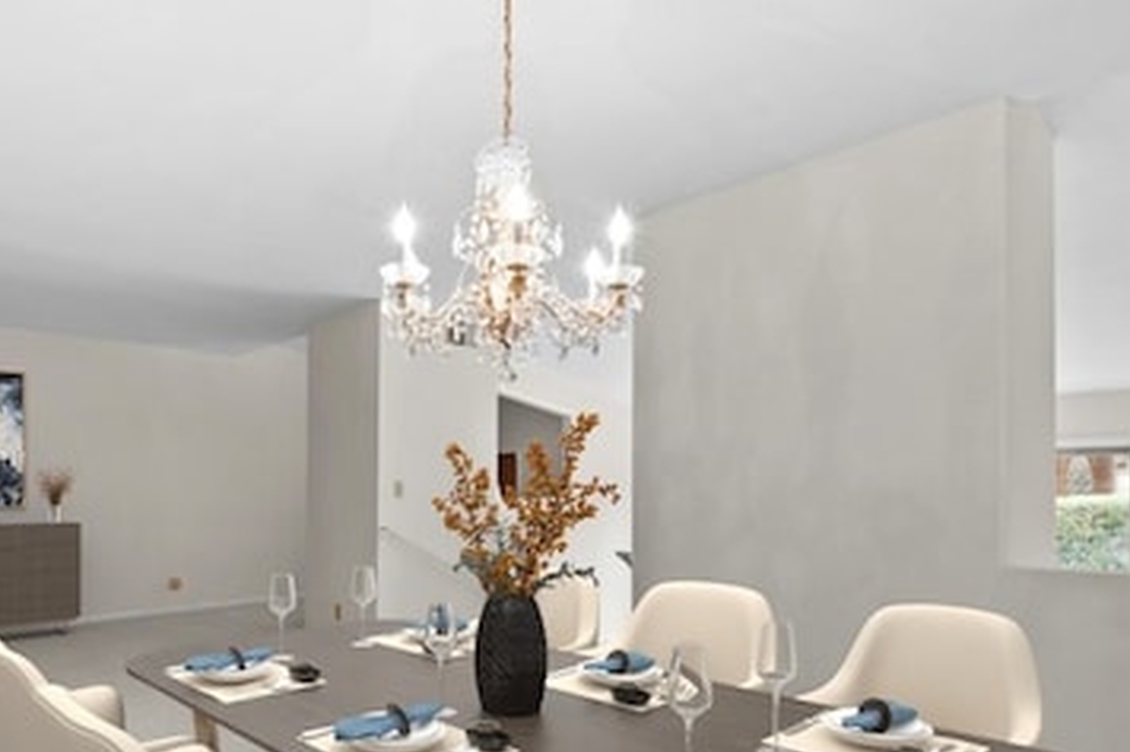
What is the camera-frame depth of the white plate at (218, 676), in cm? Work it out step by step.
Edges: (168, 676), (286, 671)
True size parallel to the image plane ≈ 30.0 cm
Size in pixels = √((286 - 168)² + (676 - 671)²) = 118 px
Focal length ≈ 790 px
Depth = focal length · true size / size in pixels = 790 · 30.0 / 118 = 200.8 cm
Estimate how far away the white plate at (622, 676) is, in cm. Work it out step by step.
Edges: (579, 675), (663, 676)
True size parallel to the image plane ≈ 20.6 cm
Size in pixels = √((663 - 579)² + (676 - 675)²) = 84 px
Depth = focal length · true size / size in pixels = 790 · 20.6 / 84 = 193.7 cm
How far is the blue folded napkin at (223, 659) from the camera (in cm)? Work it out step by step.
Edges: (184, 661), (272, 656)
True size parallel to the image plane ≈ 23.1 cm
Size in pixels = √((272 - 184)² + (661 - 656)²) = 88 px
Depth = focal length · true size / size in pixels = 790 · 23.1 / 88 = 207.4 cm
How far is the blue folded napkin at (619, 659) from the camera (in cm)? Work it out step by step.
Edges: (584, 662), (654, 662)
True size parallel to the image plane ≈ 17.8 cm
Size in pixels = 654 - 584 = 70 px
Depth = focal length · true size / size in pixels = 790 · 17.8 / 70 = 200.9 cm
